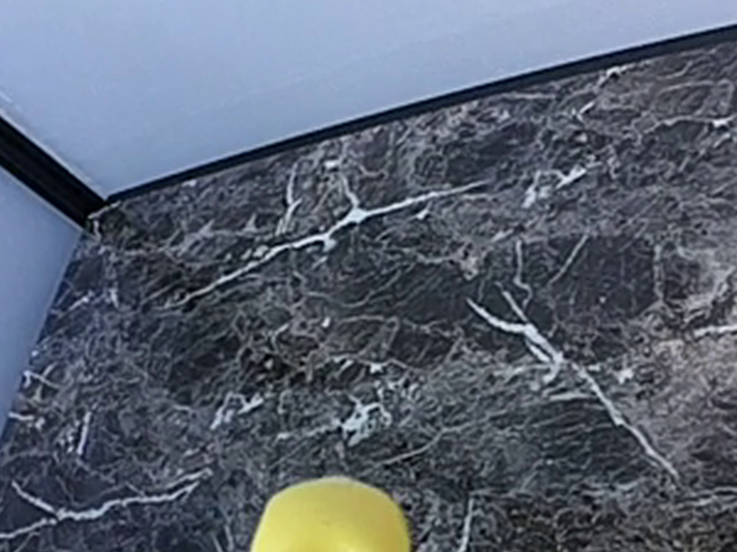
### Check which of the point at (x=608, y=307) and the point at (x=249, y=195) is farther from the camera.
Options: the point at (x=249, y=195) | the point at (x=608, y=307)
the point at (x=249, y=195)

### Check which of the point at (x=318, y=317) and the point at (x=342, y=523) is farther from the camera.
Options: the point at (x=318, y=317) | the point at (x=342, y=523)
the point at (x=318, y=317)

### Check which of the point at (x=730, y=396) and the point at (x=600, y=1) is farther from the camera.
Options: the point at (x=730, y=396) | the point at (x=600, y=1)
the point at (x=600, y=1)

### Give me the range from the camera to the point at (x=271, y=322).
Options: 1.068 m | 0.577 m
0.577 m

